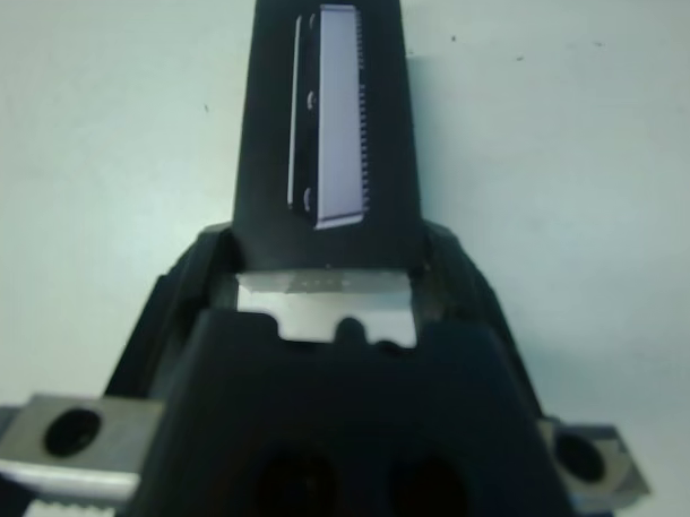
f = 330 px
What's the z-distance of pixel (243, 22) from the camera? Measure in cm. Pixel (243, 22) is at a depth of 18.8cm.
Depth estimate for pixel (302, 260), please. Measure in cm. From the lens, pixel (302, 260) is about 10.0cm away.
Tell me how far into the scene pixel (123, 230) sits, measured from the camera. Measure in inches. Pixel (123, 230) sits 6.8in from the camera.
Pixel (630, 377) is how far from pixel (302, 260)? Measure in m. Measured in 3D, the distance from pixel (302, 260) to pixel (630, 377) is 0.143m.
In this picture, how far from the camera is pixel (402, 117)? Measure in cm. Along the camera's viewing axis, pixel (402, 117) is 11.5cm out.
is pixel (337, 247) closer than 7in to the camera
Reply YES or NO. YES.
